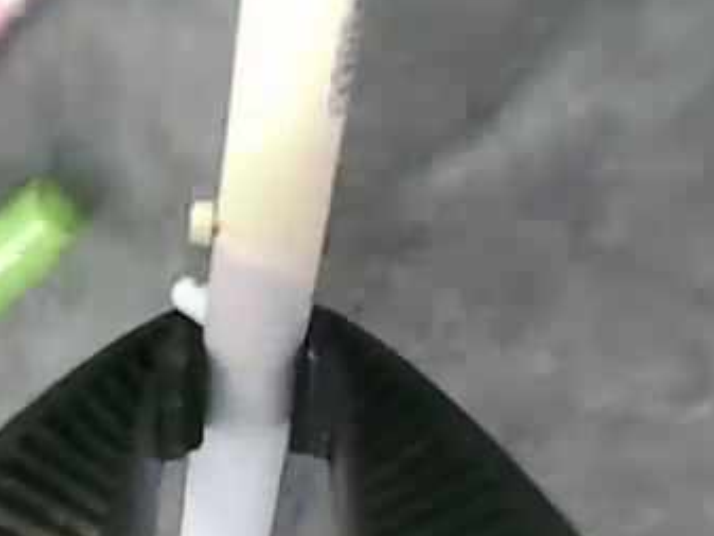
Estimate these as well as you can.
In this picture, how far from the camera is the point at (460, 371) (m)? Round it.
Estimated at 0.14 m.
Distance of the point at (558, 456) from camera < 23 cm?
Yep
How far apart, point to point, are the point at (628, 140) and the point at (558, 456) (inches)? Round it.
approx 2 in
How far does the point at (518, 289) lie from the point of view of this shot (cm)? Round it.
The depth is 13 cm.
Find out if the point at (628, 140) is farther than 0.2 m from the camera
Nope
